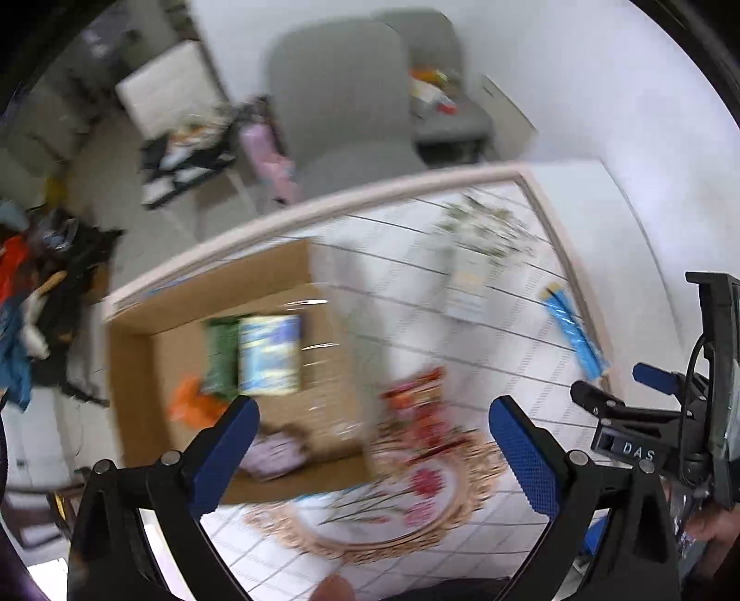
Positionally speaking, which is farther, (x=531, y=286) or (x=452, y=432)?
(x=531, y=286)

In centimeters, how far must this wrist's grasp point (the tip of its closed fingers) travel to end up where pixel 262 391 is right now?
22.0

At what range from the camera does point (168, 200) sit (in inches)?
32.76

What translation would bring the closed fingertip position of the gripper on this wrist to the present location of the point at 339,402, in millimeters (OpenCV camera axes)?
(-41, 76, 213)

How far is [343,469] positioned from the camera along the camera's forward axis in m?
0.282

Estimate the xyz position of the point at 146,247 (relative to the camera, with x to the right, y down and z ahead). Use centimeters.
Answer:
(-130.5, -39.0, 121.8)

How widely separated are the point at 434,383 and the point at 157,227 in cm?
171.5

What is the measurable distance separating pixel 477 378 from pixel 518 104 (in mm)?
929

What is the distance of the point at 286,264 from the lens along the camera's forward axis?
12.45 inches

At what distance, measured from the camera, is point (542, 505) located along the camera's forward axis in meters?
0.061

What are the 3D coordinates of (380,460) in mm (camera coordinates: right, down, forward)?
(11, 189, 332)

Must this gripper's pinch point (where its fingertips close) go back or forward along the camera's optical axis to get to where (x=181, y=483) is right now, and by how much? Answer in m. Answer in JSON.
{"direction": "back", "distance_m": 0.074}

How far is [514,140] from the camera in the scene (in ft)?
2.558

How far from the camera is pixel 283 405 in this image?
34.3 cm

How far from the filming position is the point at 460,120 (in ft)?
2.714

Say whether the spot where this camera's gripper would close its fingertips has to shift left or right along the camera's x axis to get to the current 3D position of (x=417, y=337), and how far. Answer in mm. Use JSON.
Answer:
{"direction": "right", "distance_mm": 59}

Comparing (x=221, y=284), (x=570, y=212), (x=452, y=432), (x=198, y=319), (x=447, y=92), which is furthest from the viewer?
(x=447, y=92)

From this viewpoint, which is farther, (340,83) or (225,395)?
(340,83)

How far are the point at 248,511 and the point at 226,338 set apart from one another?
25.9 cm

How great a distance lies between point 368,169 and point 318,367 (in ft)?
2.154

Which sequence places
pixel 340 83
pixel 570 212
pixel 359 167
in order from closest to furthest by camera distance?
pixel 570 212 → pixel 340 83 → pixel 359 167

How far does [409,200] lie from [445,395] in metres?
0.292

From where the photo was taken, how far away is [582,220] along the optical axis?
1.338 ft

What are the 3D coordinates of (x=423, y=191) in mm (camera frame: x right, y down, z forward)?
(82, -197, 419)

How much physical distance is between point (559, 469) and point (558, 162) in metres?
0.628

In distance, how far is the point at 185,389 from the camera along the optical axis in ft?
0.979

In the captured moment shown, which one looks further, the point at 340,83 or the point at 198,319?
the point at 340,83
